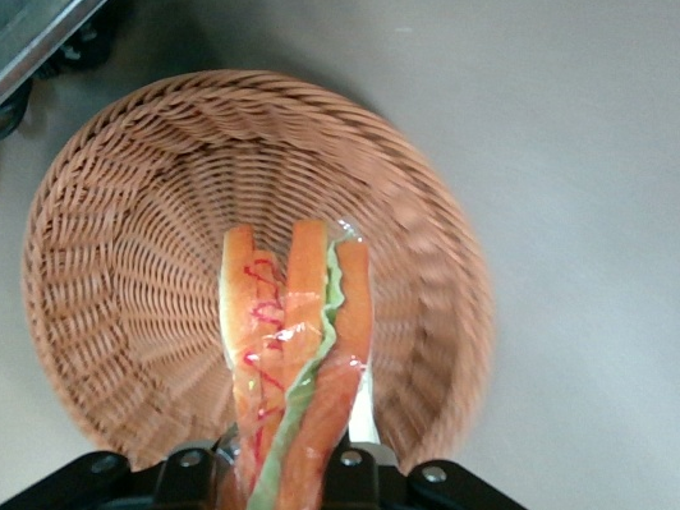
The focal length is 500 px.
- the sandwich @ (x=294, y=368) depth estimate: 5.2 inches
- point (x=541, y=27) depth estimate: 11.0 inches
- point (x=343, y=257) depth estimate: 6.3 inches
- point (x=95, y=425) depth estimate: 13.4 inches
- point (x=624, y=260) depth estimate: 12.0 inches
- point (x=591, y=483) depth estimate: 13.7 inches
